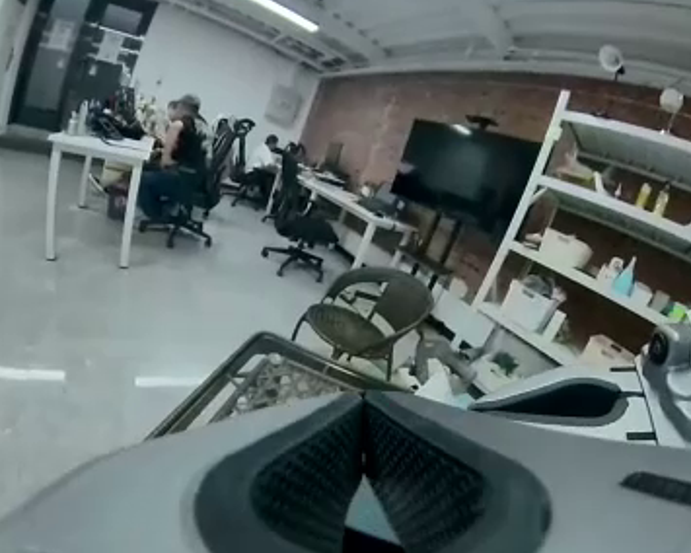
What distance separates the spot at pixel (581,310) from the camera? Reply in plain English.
Depth: 1.75 meters.

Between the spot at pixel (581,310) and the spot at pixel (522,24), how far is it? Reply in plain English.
About 2.69 meters.

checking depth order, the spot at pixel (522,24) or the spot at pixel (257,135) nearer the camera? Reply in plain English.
Closer: the spot at pixel (522,24)

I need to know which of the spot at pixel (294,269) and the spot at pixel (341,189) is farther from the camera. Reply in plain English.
The spot at pixel (341,189).

